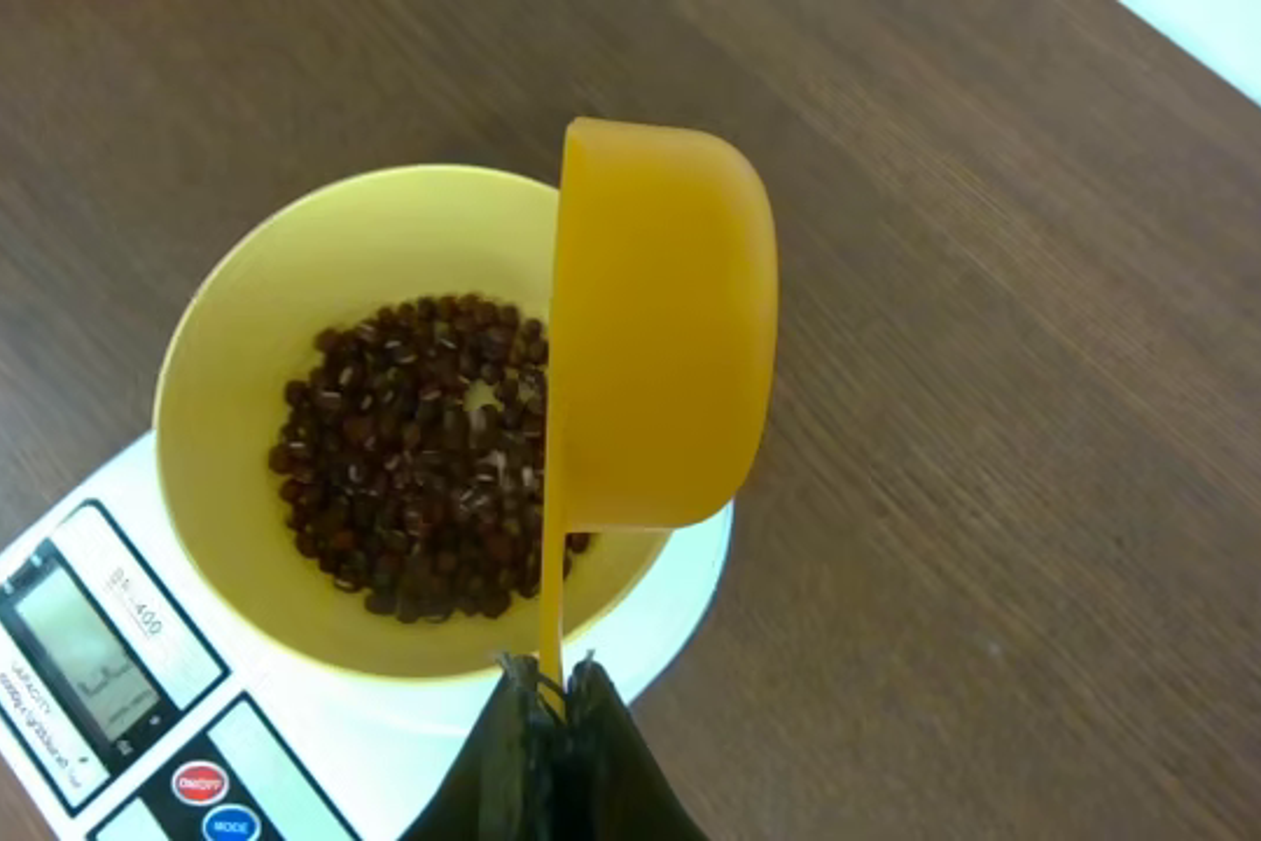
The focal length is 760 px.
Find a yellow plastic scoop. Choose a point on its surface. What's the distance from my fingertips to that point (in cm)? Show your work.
Where the fingertips would meet: pixel (564, 697), depth ≈ 9.5 cm
Yellow plastic scoop: pixel (669, 276), depth ≈ 10.1 cm
Forward = object depth − fingertip depth = 10.1 − 9.5 = 0.6 cm
Right of the fingertips ≈ 1.4 cm
Down from the fingertips ≈ -5.4 cm
Distance = √(forward² + right² + down²) = √(0.6² + 1.4² + (-5.4)²) = 5.6 cm
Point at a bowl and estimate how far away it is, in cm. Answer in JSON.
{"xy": [409, 232], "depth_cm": 19.7}
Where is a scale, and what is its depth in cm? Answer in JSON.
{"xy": [176, 734], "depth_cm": 20.4}
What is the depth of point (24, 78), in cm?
29.0
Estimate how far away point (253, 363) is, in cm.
18.8
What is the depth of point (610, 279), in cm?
10.0
